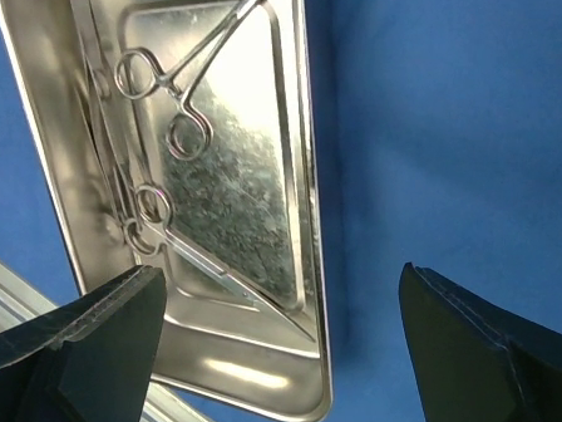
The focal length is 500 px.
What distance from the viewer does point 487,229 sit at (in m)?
0.210

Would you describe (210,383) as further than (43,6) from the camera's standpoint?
Yes

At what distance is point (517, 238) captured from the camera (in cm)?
20.5

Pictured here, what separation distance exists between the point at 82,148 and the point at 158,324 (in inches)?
6.62

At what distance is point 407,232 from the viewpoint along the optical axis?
0.228 metres

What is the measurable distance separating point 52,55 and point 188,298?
0.528 ft

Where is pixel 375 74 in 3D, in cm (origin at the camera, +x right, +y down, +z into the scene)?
(3.9, -5.7, 20.4)

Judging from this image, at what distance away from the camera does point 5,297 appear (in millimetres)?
423

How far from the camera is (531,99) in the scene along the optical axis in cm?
18.2

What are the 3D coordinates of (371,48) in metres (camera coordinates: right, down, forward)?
(0.037, -0.066, 0.201)

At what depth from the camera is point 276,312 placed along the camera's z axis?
286 millimetres

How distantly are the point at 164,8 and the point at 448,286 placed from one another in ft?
0.630

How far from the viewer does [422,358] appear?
0.125 m

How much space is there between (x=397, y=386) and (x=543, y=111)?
161mm

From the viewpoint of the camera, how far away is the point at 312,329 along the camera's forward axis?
0.277 m

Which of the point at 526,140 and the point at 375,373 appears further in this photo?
the point at 375,373

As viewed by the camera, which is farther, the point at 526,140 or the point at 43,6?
the point at 43,6

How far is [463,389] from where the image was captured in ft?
0.317

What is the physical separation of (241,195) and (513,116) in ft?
0.447

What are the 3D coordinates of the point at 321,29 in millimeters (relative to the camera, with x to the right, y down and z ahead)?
(16, -71, 193)

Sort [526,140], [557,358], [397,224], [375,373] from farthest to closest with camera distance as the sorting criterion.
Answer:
[375,373] → [397,224] → [526,140] → [557,358]

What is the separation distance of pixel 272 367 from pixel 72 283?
0.174 m

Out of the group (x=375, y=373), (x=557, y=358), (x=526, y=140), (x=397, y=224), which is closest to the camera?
(x=557, y=358)
